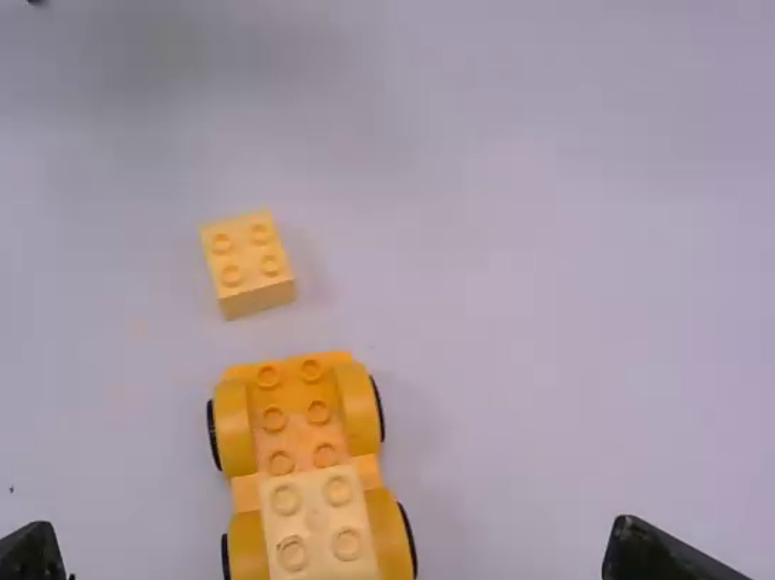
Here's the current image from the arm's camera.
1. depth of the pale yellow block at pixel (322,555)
Its depth is about 16.0 centimeters.
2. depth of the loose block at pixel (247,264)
Its depth is about 22.5 centimeters.
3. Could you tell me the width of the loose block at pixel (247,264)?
3.2 centimeters wide.
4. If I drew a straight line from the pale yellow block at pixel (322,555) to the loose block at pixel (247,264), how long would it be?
I'd say 11.8 centimeters.
